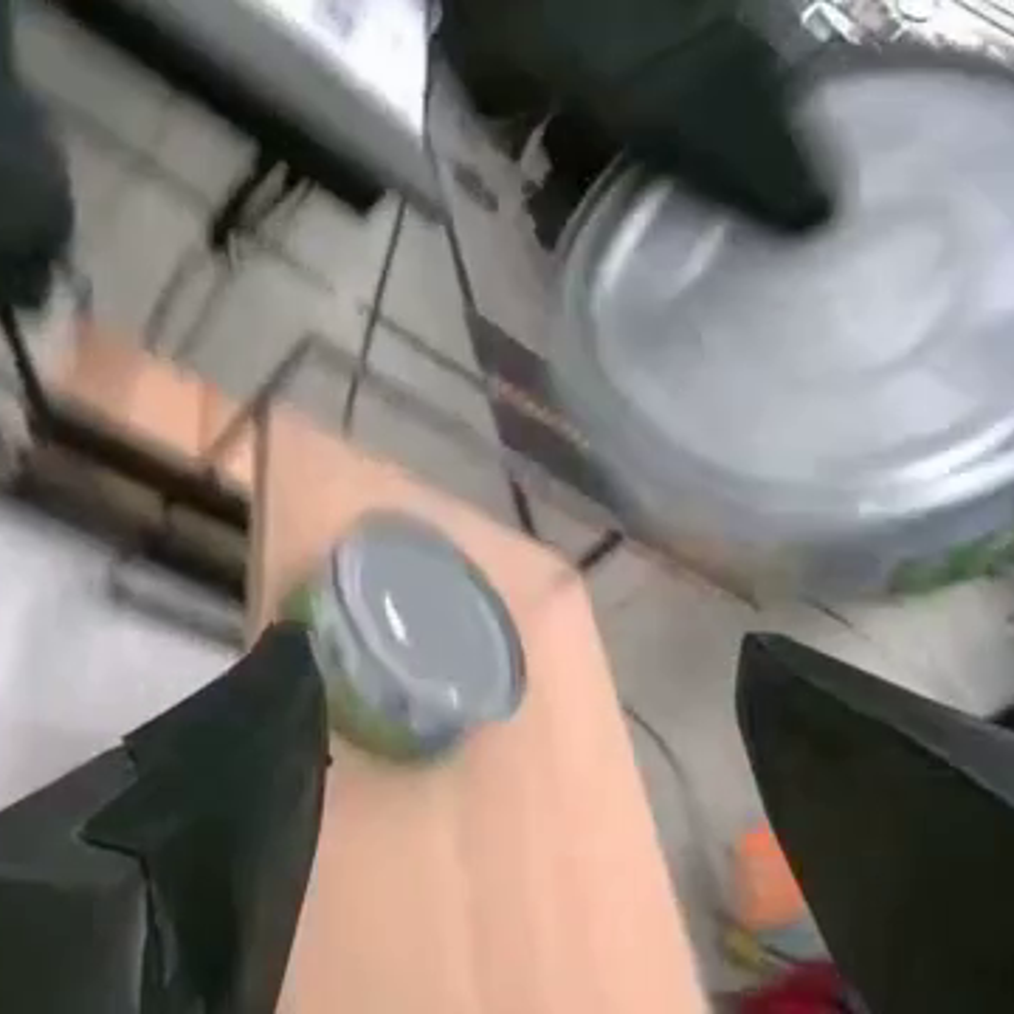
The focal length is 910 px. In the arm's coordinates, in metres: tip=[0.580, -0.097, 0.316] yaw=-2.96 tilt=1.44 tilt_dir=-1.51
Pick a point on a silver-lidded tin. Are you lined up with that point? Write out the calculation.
Silver-lidded tin: pixel (409, 635)
Where the gripper would land, going straight down: below the picture
Error right in the picture ≈ 0.047 m
Error up in the picture ≈ 0.137 m
Picture right, in the arm's axes = (cos(yaw), sin(yaw)) = (cos(-2.96), sin(-2.96)) = (-0.984, -0.181)
Picture up, in the arm's axes = (-sin(yaw), cos(yaw)) = (0.181, -0.984)
Move = error right * picture right + error up * picture up = 0.047 * (-0.984, -0.181) + 0.137 * (0.181, -0.984) = (-0.021, -0.143) m
New position = tip + move = (0.580, -0.097) + (-0.021, -0.143) = (0.559, -0.240) m
Distance to move = sqrt((-0.021)^2 + (-0.143)^2) = 0.145 m
Lined up (within 0.02 m)? 0.145 >= 0.02, so no
